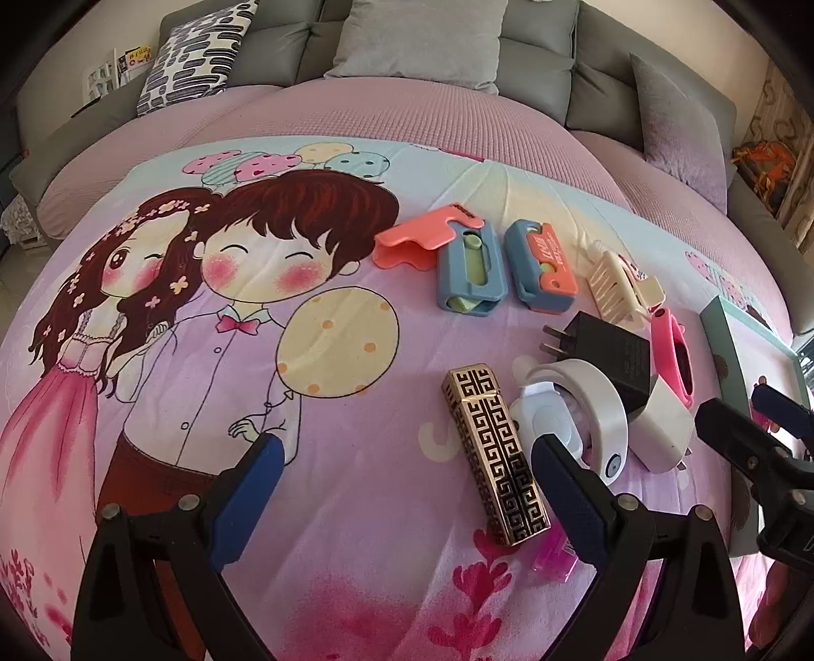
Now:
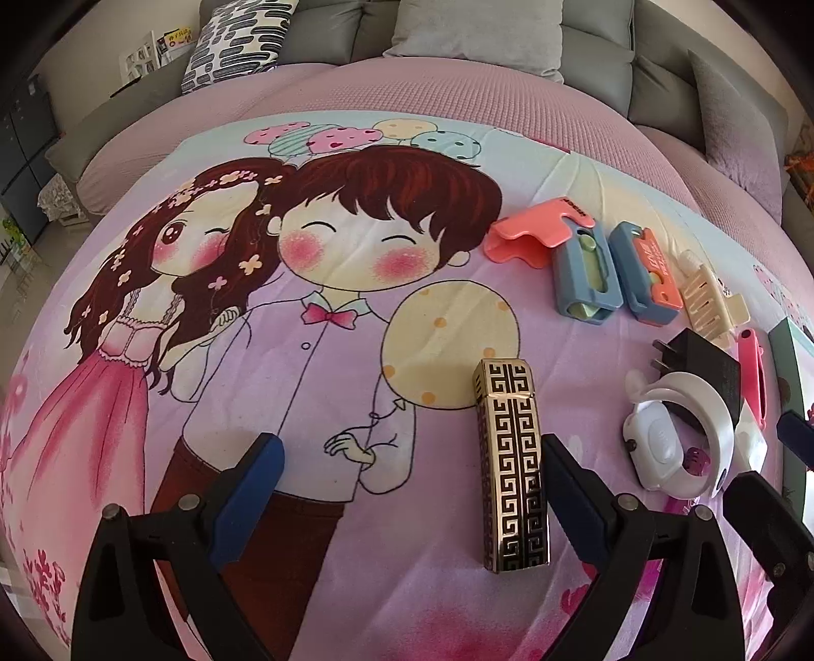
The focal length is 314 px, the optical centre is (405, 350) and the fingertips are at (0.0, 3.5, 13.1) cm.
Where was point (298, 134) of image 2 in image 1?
[229, 163]
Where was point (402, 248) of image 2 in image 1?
[301, 263]
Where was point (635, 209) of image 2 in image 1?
[543, 207]
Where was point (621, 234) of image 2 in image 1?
[515, 231]
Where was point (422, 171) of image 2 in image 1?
[328, 192]
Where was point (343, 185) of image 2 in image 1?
[258, 211]
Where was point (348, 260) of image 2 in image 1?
[256, 276]
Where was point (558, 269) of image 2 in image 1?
[440, 268]
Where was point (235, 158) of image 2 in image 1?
[173, 188]
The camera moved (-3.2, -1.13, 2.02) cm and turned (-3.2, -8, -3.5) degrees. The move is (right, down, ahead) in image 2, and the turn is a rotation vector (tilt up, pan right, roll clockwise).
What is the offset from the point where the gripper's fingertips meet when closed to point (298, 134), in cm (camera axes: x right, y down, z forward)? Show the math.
Match in image 1: (229, 163)
Lens distortion: too large to triangulate
Depth by eye ≈ 22.1 cm
Right of the camera ≈ -9.6 cm
Down from the camera ≈ -19.5 cm
Offset = (right, down, depth) − fingertips = (-9.6, -19.5, 22.1) − (0.0, 3.5, 13.1) = (-9.6, -23.0, 9.0) cm
Would the fingertips close on that exact spot? no
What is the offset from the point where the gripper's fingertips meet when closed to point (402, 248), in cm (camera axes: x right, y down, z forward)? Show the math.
Match in image 1: (301, 263)
Lens distortion: too large to triangulate
Depth by eye ≈ 15.6 cm
Right of the camera ≈ -0.2 cm
Down from the camera ≈ -5.3 cm
Offset = (right, down, depth) − fingertips = (-0.2, -5.3, 15.6) − (0.0, 3.5, 13.1) = (-0.2, -8.8, 2.5) cm
Would the fingertips close on that exact spot? no
